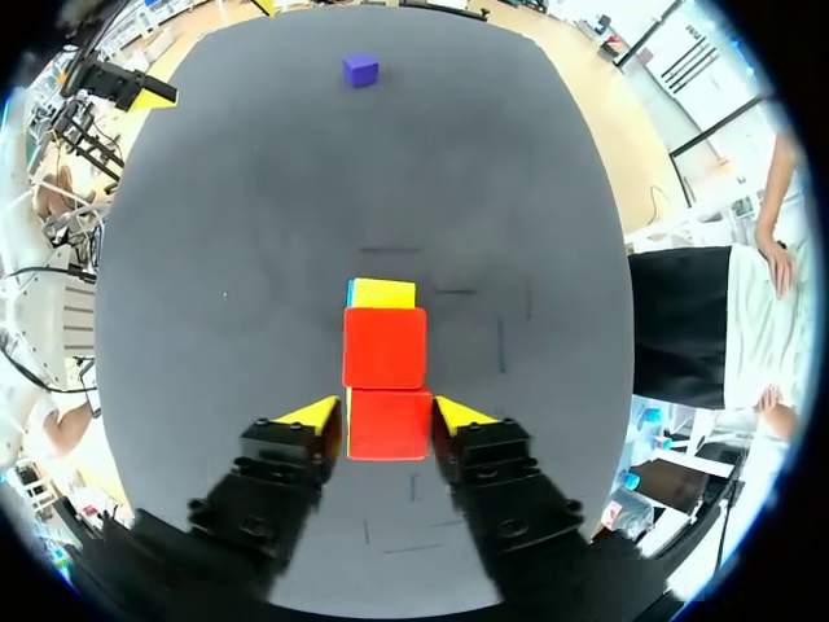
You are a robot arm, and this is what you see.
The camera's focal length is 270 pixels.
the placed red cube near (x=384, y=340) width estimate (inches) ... 1.2
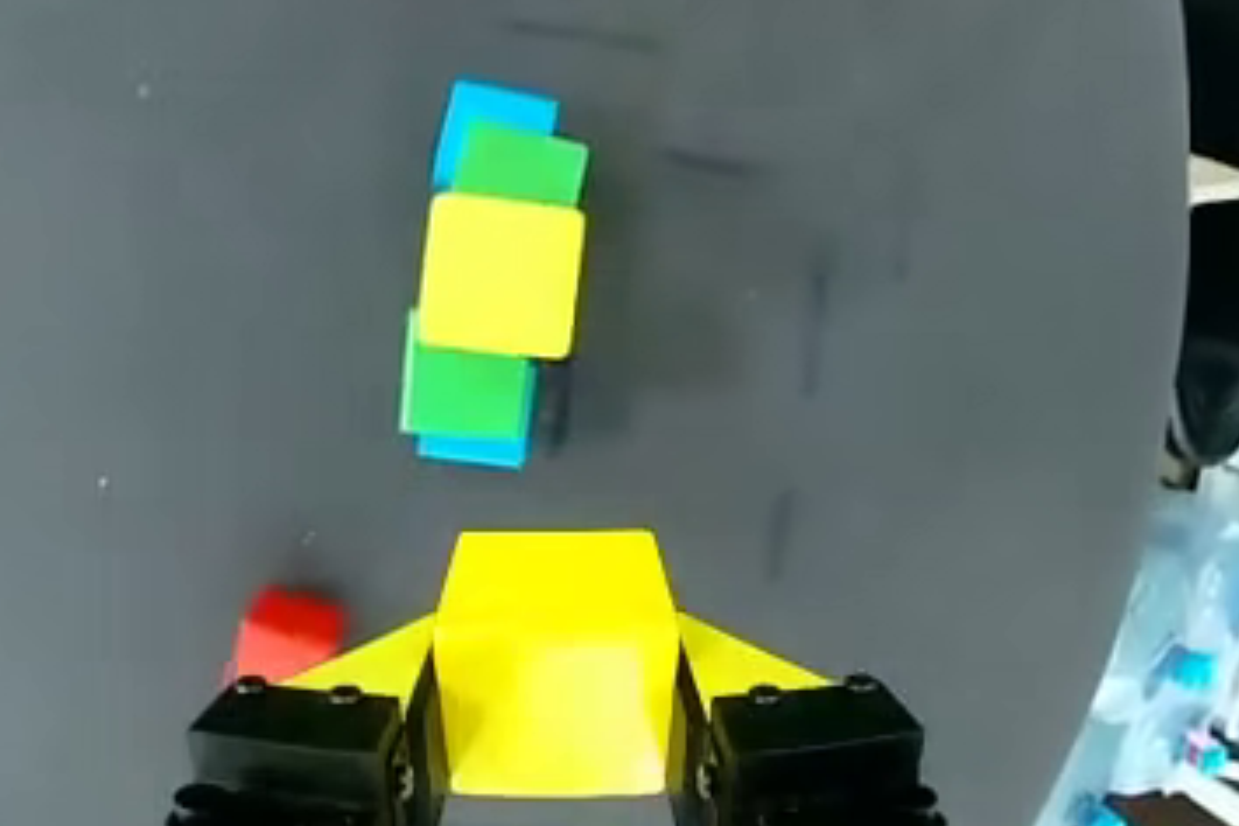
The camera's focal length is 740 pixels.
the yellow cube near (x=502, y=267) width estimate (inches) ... 1.2
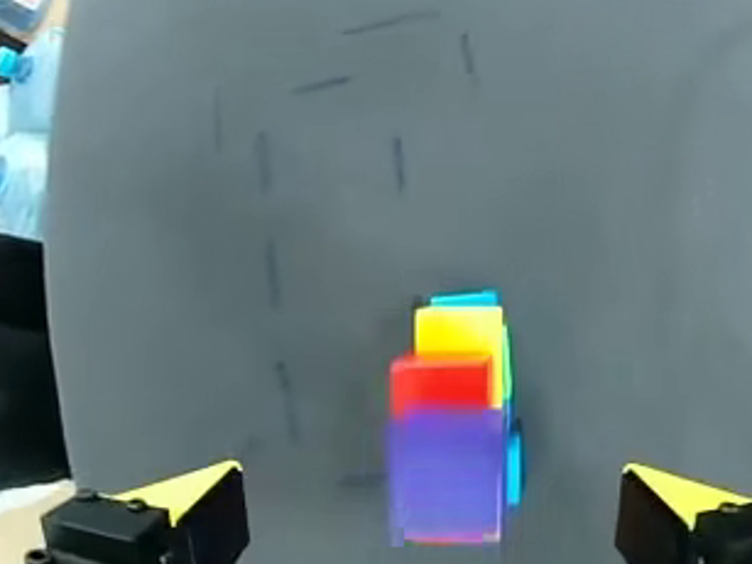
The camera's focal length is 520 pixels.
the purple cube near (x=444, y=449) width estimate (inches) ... 1.4
